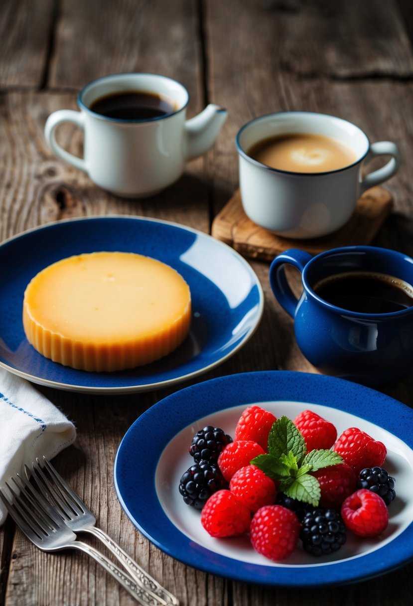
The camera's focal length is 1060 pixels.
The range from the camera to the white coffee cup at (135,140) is 84.9 centimetres.
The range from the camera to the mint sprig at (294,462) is 60.2 centimetres.
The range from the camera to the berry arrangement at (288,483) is 59.9 centimetres.
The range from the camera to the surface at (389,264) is 71.4 centimetres.
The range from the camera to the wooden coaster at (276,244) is 82.7 centimetres.
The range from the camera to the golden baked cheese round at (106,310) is 72.3 centimetres.
